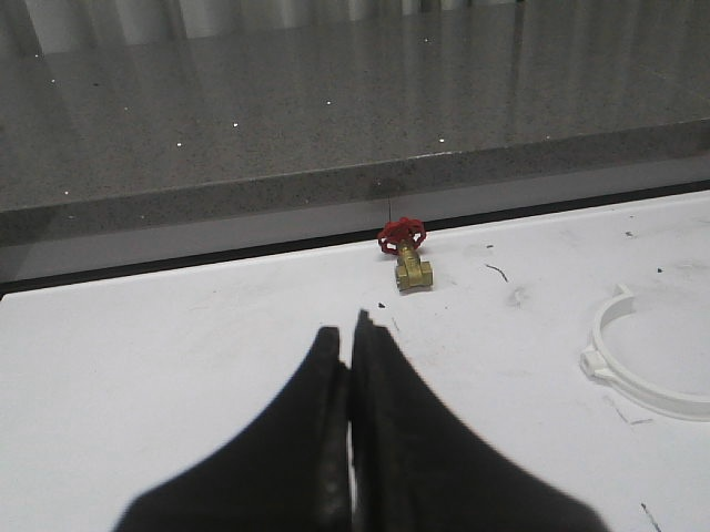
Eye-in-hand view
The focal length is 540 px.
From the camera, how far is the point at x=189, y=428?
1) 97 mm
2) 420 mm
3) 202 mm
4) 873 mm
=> 2
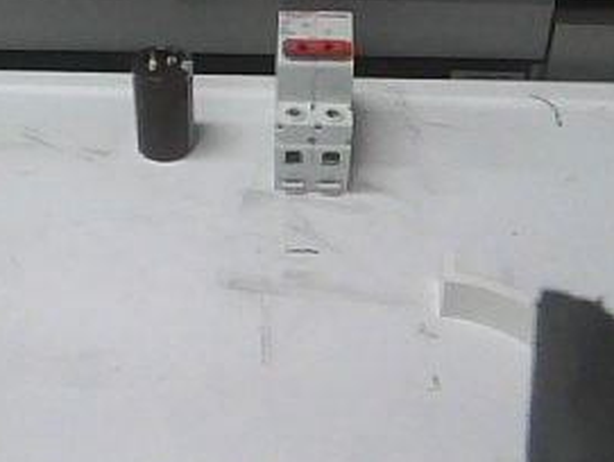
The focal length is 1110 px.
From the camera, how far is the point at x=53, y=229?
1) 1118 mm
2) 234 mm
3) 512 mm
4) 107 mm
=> 3
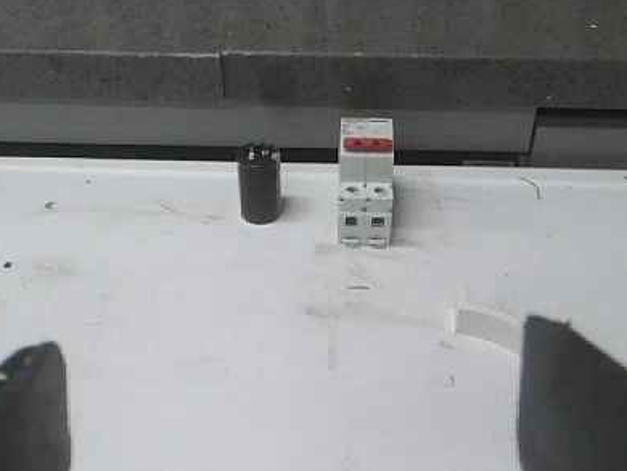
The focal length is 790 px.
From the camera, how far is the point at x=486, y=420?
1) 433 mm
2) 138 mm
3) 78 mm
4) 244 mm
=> 1
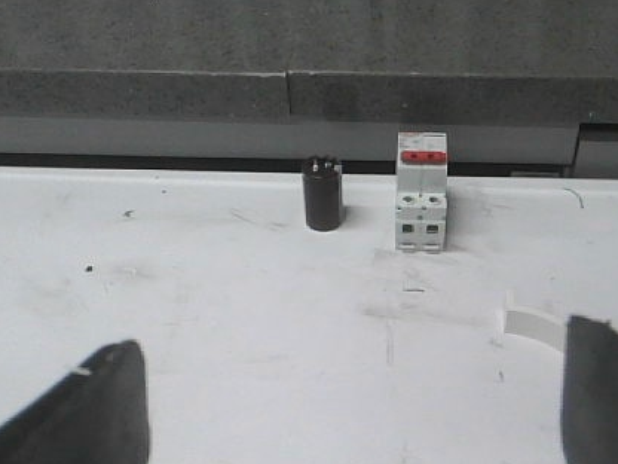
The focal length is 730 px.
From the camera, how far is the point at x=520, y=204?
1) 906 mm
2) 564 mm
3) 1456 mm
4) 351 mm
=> 2
